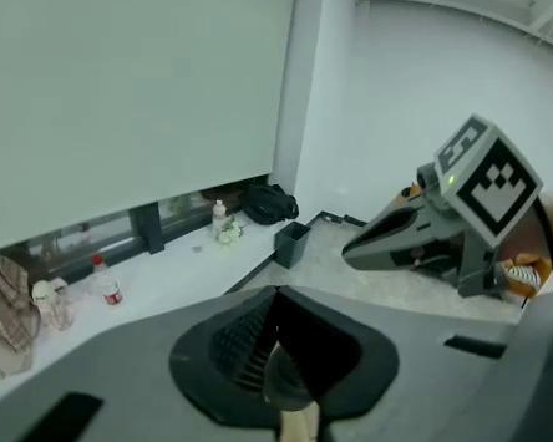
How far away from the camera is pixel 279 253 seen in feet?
4.882

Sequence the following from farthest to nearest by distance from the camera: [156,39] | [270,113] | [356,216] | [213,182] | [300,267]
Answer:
1. [356,216]
2. [300,267]
3. [270,113]
4. [213,182]
5. [156,39]

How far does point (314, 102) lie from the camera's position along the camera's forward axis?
1.180 meters

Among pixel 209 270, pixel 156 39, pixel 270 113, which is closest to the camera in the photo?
pixel 156 39

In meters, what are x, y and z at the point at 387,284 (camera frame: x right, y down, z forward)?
(0.937, 0.559, 1.455)

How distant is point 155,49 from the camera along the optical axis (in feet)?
1.414

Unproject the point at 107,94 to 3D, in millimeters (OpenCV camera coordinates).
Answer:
(-548, -390, 391)

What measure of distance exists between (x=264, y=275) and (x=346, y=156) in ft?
5.403

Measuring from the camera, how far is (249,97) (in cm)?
93.3

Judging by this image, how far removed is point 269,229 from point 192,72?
3.373 feet

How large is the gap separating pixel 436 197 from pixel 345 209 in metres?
2.332

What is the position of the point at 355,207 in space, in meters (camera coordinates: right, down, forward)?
(0.999, -0.158, 2.272)

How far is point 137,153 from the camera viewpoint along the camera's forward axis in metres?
0.573

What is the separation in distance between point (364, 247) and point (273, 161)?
1315 mm

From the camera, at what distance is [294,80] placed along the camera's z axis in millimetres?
1089

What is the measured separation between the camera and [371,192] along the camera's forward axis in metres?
2.102

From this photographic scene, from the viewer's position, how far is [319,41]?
3.037 feet

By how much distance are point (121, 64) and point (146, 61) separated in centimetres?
9.4

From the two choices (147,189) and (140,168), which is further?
(147,189)

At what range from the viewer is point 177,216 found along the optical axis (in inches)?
43.75

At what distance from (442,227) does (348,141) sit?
7.300 feet

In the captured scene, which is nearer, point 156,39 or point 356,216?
point 156,39

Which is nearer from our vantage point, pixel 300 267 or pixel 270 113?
pixel 270 113
